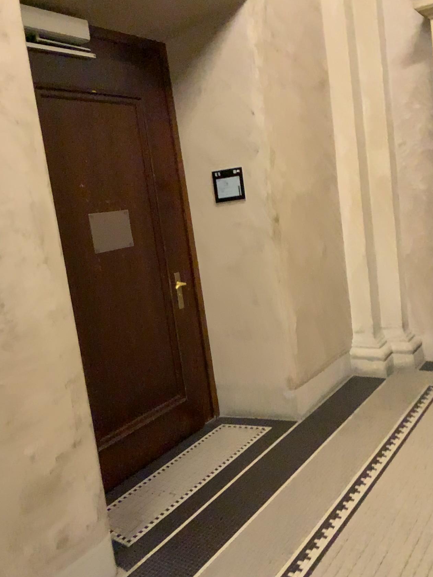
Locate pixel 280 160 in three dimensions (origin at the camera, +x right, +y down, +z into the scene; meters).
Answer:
(0.42, -0.83, 3.59)

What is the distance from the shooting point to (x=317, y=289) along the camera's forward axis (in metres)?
4.00

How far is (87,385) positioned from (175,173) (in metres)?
1.51

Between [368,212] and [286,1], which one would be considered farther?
[368,212]

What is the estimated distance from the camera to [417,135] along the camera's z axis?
4178 mm

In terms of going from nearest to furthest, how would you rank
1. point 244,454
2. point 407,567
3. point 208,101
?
1. point 407,567
2. point 244,454
3. point 208,101

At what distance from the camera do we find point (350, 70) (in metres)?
4.14

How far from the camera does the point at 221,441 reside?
346 centimetres

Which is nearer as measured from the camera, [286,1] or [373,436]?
[373,436]

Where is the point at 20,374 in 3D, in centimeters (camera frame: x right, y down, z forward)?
(-70, 31, 194)

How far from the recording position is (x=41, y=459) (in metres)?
2.01

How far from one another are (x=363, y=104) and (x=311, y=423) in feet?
7.92

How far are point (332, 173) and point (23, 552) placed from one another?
130 inches

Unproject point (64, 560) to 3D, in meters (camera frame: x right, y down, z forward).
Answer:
(-0.58, 1.04, 2.09)

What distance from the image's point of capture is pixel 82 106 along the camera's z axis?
295cm

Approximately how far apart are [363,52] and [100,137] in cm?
228

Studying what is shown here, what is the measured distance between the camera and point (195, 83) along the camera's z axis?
3.50 m

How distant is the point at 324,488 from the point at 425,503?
48 cm

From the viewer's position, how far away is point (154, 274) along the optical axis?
11.2 feet

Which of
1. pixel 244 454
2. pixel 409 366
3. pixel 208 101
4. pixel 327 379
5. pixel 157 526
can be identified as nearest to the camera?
pixel 157 526

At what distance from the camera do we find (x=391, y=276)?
14.5 feet

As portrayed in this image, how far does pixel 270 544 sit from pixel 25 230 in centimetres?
166

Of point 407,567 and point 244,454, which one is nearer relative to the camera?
point 407,567
